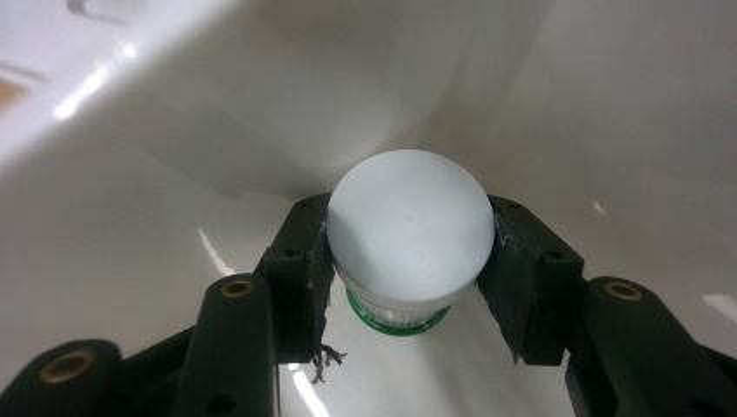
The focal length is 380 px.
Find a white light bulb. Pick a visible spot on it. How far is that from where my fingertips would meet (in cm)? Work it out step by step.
Where the fingertips would meet: at (397, 237), depth ≈ 11.2 cm
White light bulb: at (404, 197), depth ≈ 9.0 cm
Forward = object depth − fingertip depth = 9.0 − 11.2 = -2.2 cm
Right of the fingertips ≈ 0.0 cm
Down from the fingertips ≈ -1.1 cm
Straight-line distance = √(forward² + right² + down²) = √((-2.2)² + 0.0² + (-1.1)²) = 2.5 cm
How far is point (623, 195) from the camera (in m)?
0.15
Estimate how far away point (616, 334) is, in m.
0.06
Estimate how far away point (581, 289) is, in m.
0.07
